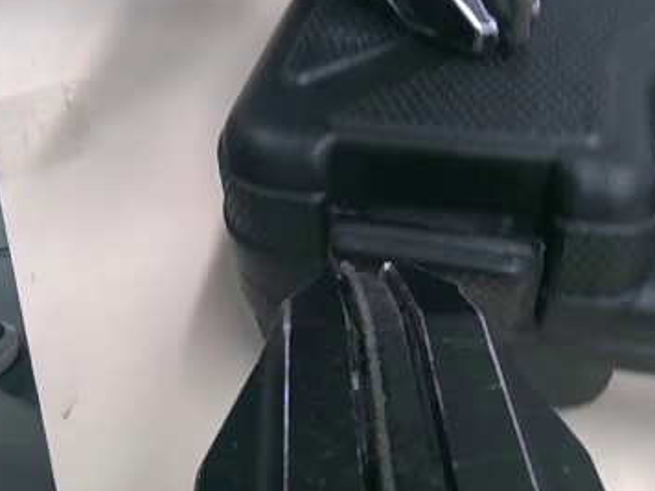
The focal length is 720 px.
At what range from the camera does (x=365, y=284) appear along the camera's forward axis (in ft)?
0.281

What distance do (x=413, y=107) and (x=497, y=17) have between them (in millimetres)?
22

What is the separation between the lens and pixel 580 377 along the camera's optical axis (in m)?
0.132

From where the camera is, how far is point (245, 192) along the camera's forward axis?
0.404 feet

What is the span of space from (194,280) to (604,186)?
0.096 meters

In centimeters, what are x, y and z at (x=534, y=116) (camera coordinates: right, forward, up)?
(3.1, 11.0, 2.0)

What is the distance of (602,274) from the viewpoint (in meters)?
0.114

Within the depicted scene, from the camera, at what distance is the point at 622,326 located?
0.400 ft

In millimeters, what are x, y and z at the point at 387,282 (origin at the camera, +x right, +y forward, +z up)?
(7, 88, -4)

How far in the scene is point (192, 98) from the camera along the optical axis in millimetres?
221

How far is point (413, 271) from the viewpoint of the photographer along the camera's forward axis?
0.091m

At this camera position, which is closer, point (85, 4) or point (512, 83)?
point (512, 83)

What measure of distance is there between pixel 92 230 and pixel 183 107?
0.053 meters

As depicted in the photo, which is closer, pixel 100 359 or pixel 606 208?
pixel 606 208

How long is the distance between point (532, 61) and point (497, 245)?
32mm

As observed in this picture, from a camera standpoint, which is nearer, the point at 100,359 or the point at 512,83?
the point at 512,83

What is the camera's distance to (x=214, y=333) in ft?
0.515

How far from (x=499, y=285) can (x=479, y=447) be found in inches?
2.29

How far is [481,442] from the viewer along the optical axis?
0.203 feet

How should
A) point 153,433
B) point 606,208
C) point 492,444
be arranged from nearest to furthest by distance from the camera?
point 492,444
point 606,208
point 153,433

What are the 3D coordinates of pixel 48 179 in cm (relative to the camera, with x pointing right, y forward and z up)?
(-7.8, 20.1, 1.9)

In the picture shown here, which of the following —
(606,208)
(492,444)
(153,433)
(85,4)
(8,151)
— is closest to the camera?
(492,444)
